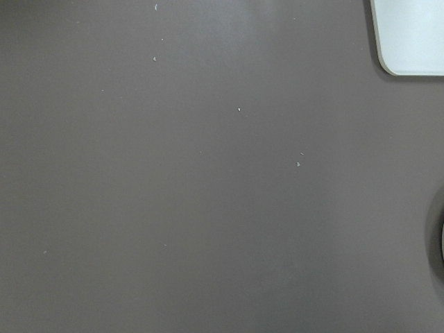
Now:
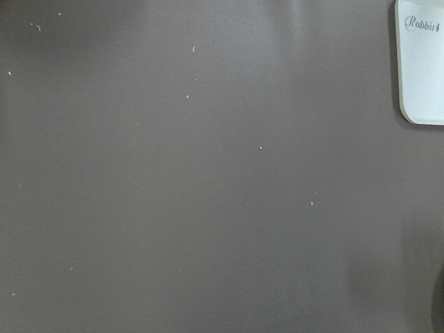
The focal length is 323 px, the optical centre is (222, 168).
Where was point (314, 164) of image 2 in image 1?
[297, 123]
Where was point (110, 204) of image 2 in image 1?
[80, 179]
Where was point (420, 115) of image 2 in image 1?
[400, 67]
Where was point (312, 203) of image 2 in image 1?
[298, 164]
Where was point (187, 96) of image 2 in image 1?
[154, 58]
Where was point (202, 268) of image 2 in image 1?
[189, 241]
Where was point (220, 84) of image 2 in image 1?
[188, 44]
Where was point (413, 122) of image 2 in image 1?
[394, 74]
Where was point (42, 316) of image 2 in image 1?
[17, 307]
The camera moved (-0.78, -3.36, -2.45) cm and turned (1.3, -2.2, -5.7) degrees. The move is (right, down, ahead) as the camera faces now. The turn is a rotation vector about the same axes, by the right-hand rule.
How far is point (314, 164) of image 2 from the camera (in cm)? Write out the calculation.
In image 1: (297, 123)
Lens distortion: small
Corrected for the turn = (297, 123) rotated by (-1.3, 2.2, 5.7) degrees = (314, 138)
Shift in y = 138 - 164 = -26 px
Pixels from centre = 138 - 168 = -30 px
Depth = (focal length · move down - pixels from centre · move ahead) / shift = (323 · (-3.36) - (-30) · (-2.45)) / (-26) = (-1085.28 - 73.5) / (-26) = -1158.78 / (-26) = 44.6 cm
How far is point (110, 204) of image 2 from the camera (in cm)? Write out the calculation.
In image 1: (80, 179)
Lens distortion: small
Corrected for the turn = (80, 179) rotated by (-1.3, 2.2, 5.7) degrees = (94, 173)
Shift in y = 173 - 204 = -31 px
Pixels from centre = 173 - 168 = 5 px
Depth = (focal length · move down - pixels from centre · move ahead) / shift = (323 · (-3.36) - 5 · (-2.45)) / (-31) = (-1085.28 - (-12.25)) / (-31) = -1073.03 / (-31) = 34.6 cm
